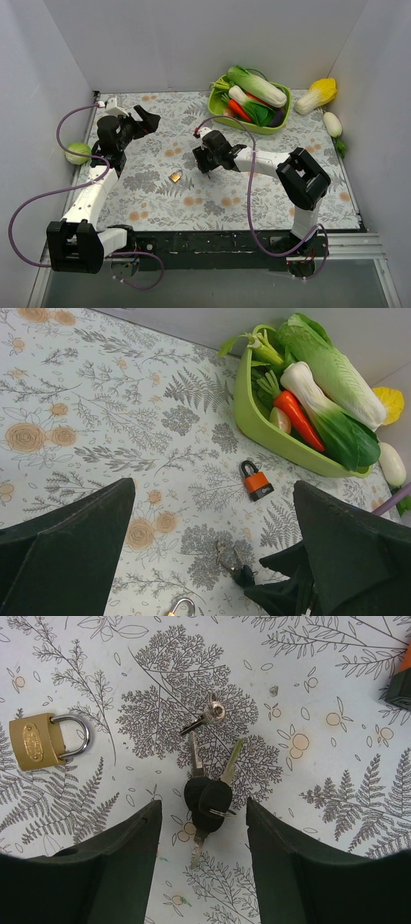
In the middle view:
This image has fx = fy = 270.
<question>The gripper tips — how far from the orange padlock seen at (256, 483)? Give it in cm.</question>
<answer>About 33.0 centimetres</answer>
